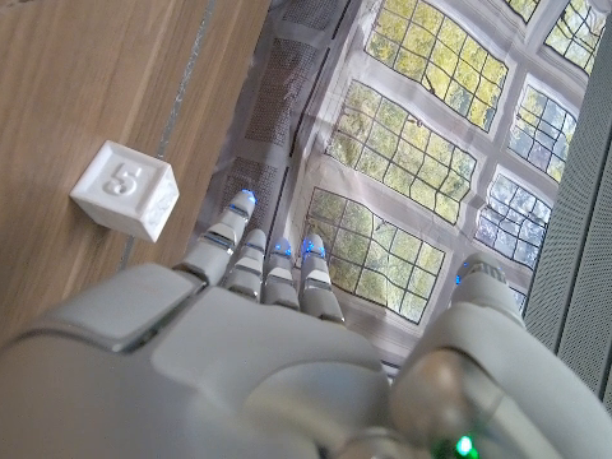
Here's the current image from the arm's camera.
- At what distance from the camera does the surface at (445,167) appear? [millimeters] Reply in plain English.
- In this image, the depth of the surface at (445,167) is roughly 639 mm.
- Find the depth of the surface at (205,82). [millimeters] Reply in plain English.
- Relative to the camera, the surface at (205,82) sits at a depth of 413 mm.
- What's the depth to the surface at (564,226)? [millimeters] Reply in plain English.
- The surface at (564,226) appears at a camera distance of 1361 mm.
